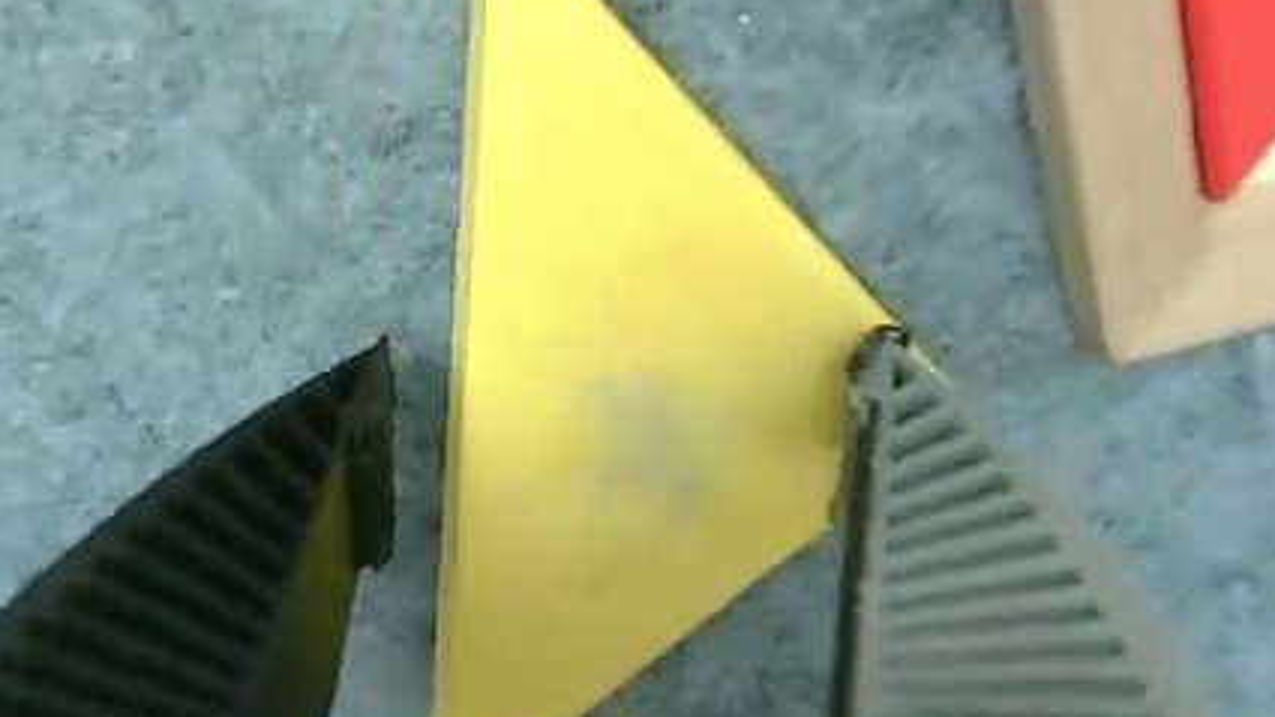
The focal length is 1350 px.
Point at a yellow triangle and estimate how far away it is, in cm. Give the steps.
Pixel: (658, 328)
Endpoints: (458, 345), (841, 367)
Span in the image = √((841 - 458)² + (367 - 345)²) = 384 px
Physical span ≈ 3.6 cm
Distance = focal length × physical span / span in the image = 1350 × 3.6 / 384 = 12.7 cm
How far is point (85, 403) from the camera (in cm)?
13.3
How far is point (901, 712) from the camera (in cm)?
8.1
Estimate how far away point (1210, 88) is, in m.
0.11
